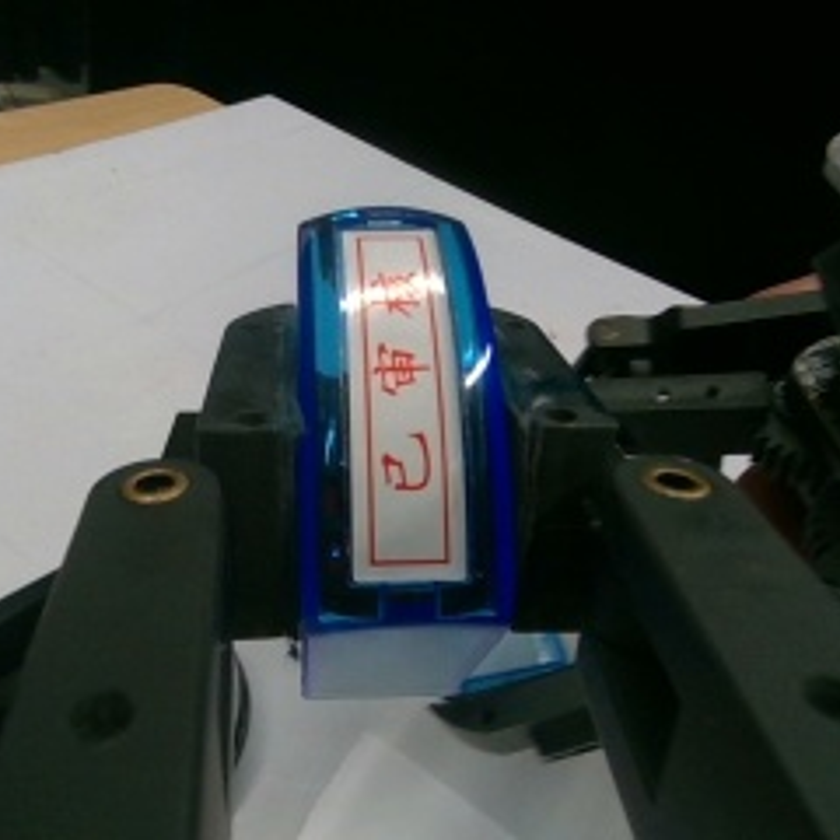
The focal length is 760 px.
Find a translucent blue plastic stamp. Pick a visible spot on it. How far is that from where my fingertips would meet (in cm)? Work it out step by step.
Where the fingertips would meet: at (370, 387), depth: about 10.8 cm
Translucent blue plastic stamp: at (404, 456), depth: about 8.5 cm
Ahead = object depth - fingertip depth = 8.5 - 10.8 = -2.3 cm
Right of the fingertips: about 0.3 cm
Down from the fingertips: about 0.9 cm
Straight-line distance = sqrt(ahead^2 + right^2 + down^2) = sqrt((-2.3)^2 + 0.3^2 + 0.9^2) = 2.5 cm
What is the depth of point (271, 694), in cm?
21.7
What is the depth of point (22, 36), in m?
1.81
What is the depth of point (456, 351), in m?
0.09
